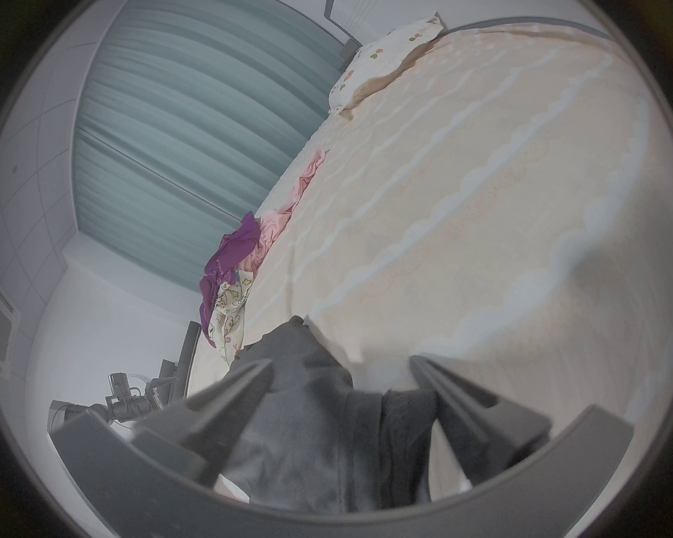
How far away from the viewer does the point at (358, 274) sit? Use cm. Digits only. 15.4
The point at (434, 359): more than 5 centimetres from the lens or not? yes
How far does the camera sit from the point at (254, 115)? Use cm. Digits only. 102.1
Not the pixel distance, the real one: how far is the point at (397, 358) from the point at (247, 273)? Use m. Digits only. 0.412
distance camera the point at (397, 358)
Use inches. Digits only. 3.8
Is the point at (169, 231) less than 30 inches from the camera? no
